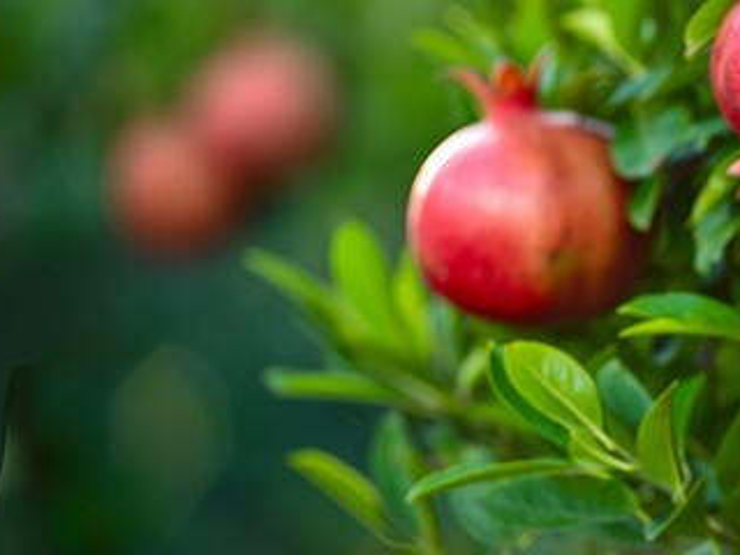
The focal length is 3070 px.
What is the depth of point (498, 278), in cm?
109.9
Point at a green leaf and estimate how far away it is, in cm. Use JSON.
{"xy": [551, 502], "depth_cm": 105.3}
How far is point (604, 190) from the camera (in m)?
1.106
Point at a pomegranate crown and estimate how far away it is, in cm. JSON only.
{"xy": [502, 86], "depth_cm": 112.5}
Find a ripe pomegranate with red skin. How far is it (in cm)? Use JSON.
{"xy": [523, 211], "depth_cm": 109.4}
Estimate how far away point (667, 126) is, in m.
1.084
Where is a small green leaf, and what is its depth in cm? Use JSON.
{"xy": [486, 475], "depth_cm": 102.1}
